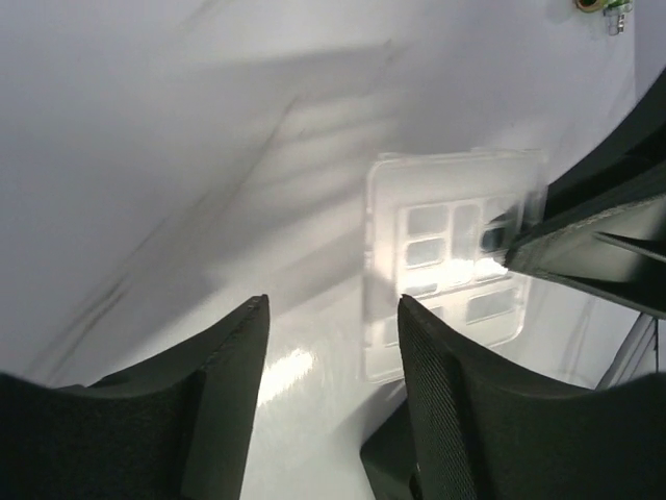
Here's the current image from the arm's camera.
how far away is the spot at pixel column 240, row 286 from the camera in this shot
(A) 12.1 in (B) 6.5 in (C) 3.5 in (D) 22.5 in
B

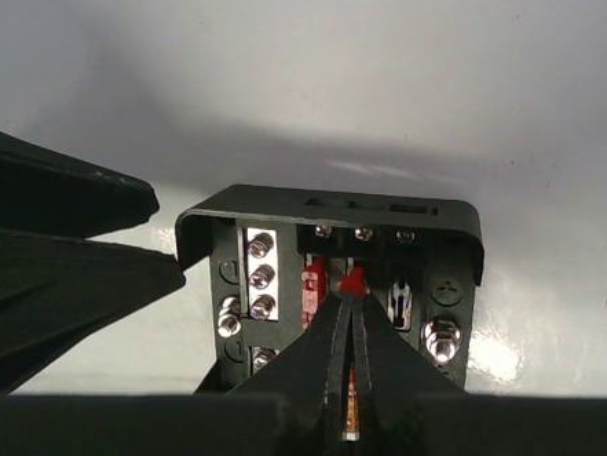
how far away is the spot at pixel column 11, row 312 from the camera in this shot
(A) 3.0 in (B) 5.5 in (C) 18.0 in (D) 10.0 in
B

